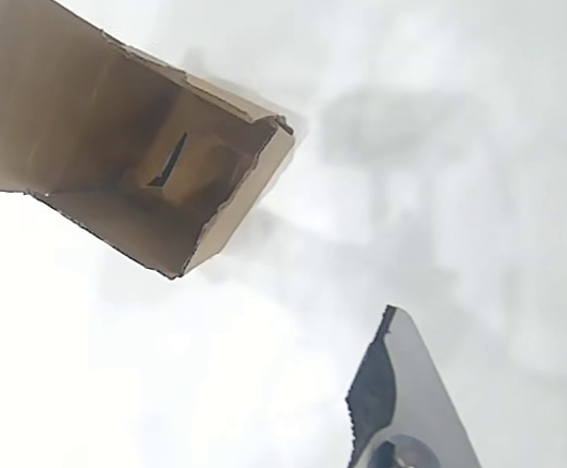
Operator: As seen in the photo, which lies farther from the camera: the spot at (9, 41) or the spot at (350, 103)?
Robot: spot at (350, 103)
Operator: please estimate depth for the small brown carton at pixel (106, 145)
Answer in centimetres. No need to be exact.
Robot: 27
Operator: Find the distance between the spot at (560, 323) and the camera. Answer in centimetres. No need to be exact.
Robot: 31
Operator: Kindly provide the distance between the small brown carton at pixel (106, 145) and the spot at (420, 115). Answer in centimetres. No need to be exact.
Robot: 17
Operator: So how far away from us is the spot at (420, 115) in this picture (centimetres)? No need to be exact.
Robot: 30
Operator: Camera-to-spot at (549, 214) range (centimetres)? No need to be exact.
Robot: 30
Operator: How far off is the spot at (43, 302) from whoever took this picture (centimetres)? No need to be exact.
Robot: 33
